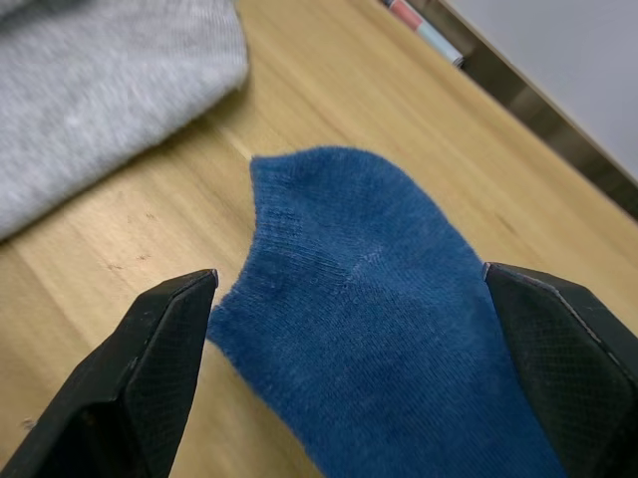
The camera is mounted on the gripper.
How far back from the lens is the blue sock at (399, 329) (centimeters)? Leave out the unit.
10.9
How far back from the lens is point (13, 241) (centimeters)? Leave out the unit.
12.7
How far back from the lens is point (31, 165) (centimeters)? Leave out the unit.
12.6
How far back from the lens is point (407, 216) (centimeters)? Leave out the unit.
13.6
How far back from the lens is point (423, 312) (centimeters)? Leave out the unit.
11.1
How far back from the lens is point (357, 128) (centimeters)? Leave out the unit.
15.7
